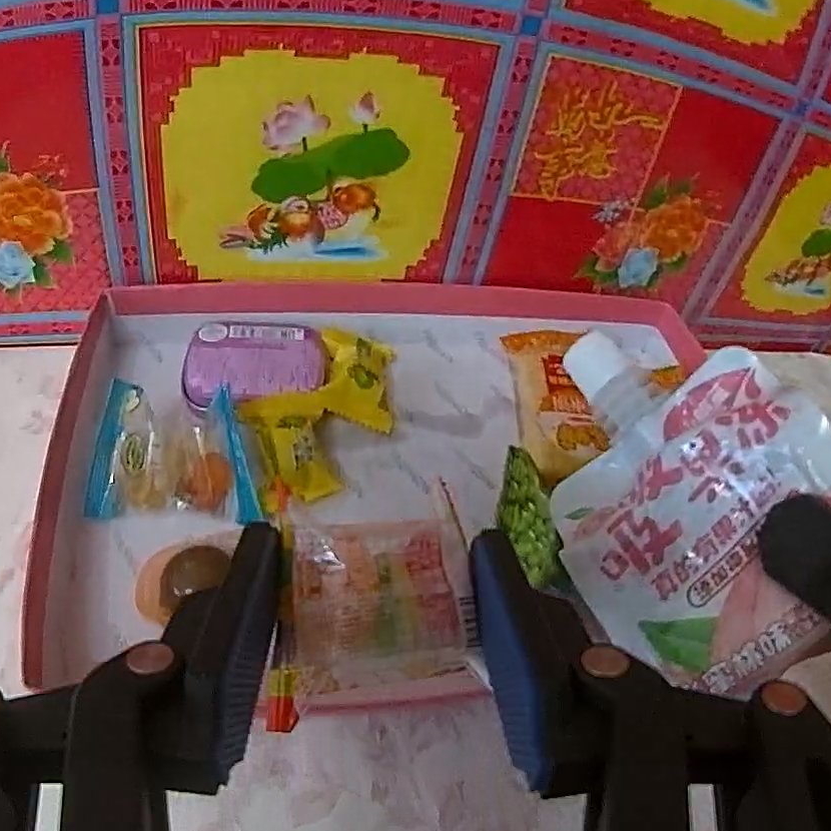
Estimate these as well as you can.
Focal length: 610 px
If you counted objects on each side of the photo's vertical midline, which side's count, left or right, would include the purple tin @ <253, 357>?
left
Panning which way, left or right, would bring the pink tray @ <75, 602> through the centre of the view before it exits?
left
